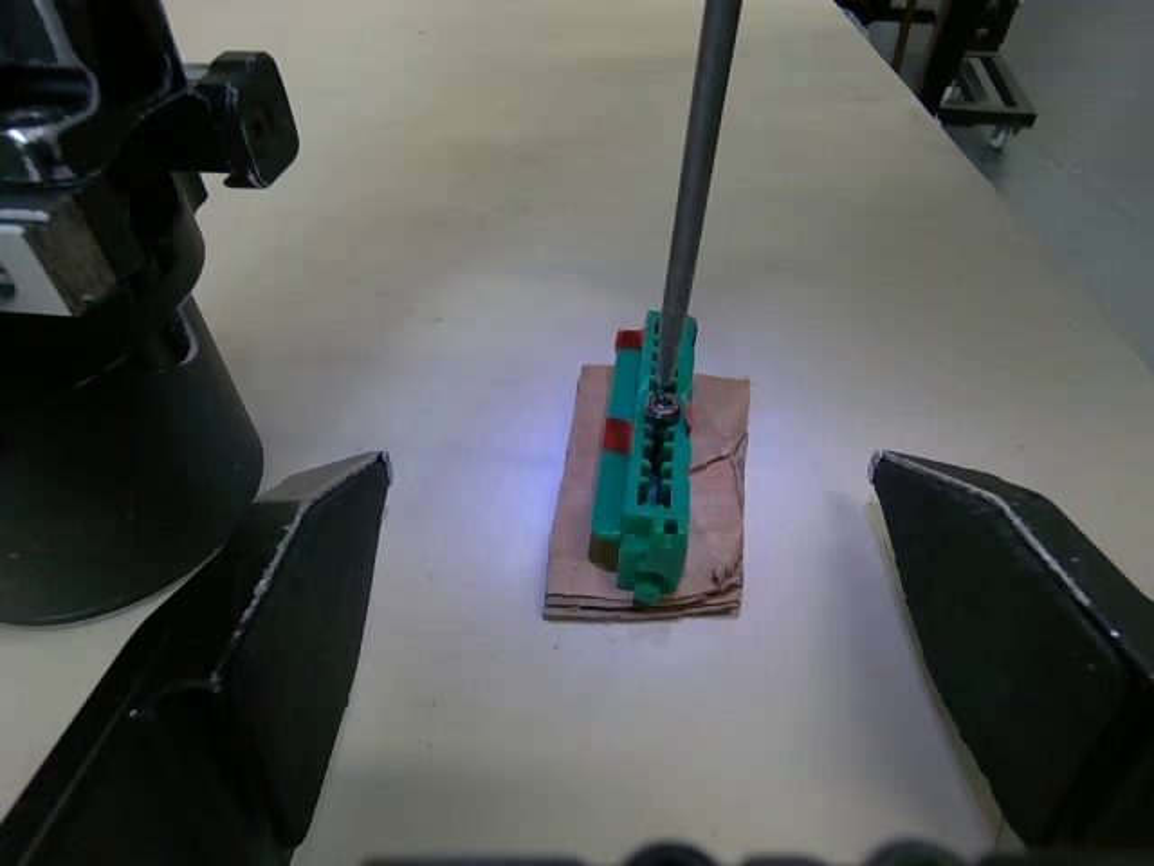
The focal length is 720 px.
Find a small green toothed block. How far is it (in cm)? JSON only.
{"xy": [639, 536], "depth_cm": 9.1}
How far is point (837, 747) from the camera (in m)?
0.083
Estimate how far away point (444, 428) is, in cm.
11.7
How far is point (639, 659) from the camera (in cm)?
9.0
